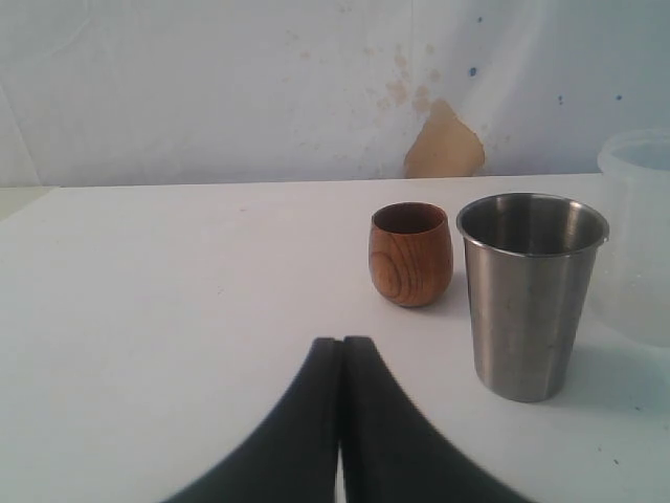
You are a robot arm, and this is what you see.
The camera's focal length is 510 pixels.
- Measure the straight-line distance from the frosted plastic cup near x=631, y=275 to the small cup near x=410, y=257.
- My estimate is 6.3 inches.
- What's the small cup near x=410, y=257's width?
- Maybe 2.8 inches.
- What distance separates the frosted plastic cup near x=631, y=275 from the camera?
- The depth is 15.0 inches.
